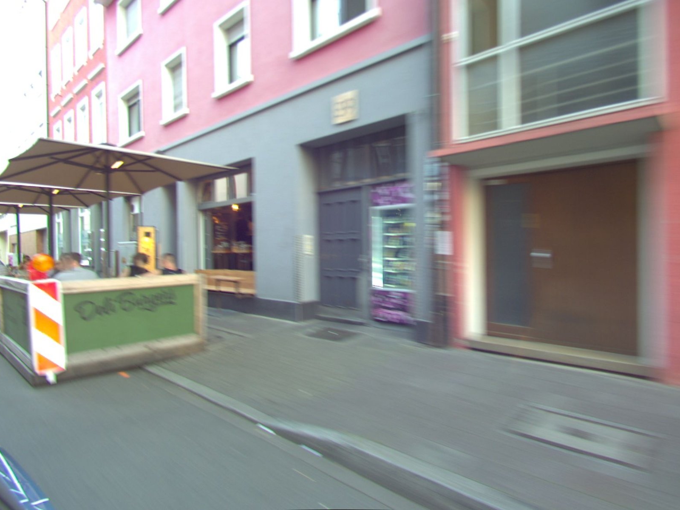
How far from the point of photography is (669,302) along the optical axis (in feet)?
12.8

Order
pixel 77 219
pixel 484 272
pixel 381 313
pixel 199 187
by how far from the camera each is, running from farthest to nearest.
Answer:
pixel 77 219
pixel 199 187
pixel 381 313
pixel 484 272

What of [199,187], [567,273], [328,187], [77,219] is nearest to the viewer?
[567,273]

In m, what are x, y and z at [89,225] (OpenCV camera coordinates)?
(-9.49, -1.07, 16.12)

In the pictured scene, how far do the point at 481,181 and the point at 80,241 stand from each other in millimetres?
17528

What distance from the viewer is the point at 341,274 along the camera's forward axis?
7586 millimetres

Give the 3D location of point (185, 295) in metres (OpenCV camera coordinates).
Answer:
(-2.20, 0.56, 6.04)

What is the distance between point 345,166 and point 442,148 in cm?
394

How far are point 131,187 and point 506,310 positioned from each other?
7.10 metres

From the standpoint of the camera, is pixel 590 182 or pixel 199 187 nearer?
pixel 590 182

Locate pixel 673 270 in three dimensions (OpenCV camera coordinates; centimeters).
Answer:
(305, 14, 386)

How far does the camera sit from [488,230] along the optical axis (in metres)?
5.50

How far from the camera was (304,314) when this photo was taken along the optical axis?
7695 millimetres

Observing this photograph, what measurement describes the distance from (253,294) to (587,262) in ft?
19.8

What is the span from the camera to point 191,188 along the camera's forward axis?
1104 centimetres

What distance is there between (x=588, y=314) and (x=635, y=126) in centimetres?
195

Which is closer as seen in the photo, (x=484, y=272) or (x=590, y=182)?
(x=590, y=182)

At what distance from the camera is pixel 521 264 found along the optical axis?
17.0ft

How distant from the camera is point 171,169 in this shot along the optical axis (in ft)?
23.1

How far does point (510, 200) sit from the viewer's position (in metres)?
5.34

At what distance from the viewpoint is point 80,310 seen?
5.16 m

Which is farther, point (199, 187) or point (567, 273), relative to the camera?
point (199, 187)

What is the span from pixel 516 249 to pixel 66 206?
10.9m
